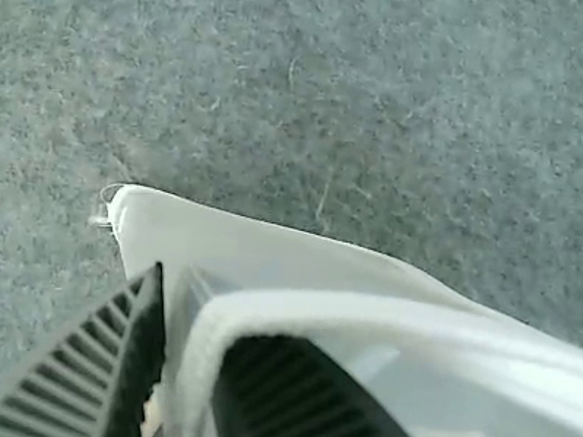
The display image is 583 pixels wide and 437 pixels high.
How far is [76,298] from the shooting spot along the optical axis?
0.264m

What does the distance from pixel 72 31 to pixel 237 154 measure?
0.298 ft

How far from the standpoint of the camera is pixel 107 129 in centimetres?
28.1

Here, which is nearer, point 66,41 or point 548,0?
point 66,41

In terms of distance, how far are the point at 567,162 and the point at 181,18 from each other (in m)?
0.211

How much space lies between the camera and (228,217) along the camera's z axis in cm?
28.3

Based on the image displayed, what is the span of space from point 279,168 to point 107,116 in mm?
81

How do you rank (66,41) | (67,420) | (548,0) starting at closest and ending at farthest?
1. (67,420)
2. (66,41)
3. (548,0)

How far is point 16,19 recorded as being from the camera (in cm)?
27.7

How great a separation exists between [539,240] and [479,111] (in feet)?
0.233

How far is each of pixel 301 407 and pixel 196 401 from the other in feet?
0.072

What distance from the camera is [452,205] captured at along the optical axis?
0.329 metres

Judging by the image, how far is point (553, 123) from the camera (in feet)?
1.181

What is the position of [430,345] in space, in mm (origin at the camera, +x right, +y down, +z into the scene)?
(25, 23, 124)

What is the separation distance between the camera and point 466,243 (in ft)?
1.068

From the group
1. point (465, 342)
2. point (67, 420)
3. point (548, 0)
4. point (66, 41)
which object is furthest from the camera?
point (548, 0)

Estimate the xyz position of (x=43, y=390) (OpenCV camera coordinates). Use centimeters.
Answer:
(-3.7, 2.5, 9.5)

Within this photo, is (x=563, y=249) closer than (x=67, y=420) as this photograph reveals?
No

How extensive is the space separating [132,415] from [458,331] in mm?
61

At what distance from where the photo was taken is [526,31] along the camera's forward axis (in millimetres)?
364

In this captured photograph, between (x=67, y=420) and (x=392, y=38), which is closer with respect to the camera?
(x=67, y=420)

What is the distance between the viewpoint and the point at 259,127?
30.6cm

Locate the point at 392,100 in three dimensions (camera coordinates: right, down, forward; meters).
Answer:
(0.050, -0.059, 0.332)
